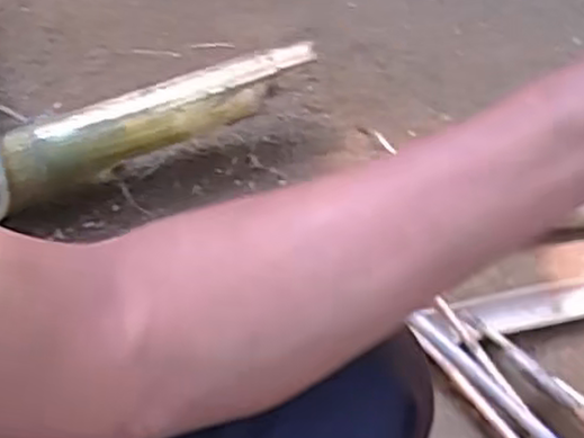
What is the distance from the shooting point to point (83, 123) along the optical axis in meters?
1.031

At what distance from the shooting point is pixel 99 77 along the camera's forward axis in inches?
52.33

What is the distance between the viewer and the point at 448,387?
92.6 centimetres

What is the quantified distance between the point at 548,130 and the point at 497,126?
22 millimetres

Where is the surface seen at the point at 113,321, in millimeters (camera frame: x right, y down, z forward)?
(-70, 40, 323)

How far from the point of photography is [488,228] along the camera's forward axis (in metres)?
0.343

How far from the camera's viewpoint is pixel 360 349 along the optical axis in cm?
35.3

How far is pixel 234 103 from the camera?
3.460 feet

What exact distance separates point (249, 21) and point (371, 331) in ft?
3.804

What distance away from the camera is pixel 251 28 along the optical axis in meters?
1.420

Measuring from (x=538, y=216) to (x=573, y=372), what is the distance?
732 mm

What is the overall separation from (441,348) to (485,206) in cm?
61.5

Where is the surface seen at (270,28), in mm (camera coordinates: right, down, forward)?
(-36, -332, 1399)

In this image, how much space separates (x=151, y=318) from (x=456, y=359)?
0.656 metres

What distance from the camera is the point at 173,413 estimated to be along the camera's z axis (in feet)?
1.125

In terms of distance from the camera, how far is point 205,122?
105.8 cm

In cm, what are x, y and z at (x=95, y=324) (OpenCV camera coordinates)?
(-7.5, 4.0, 31.8)
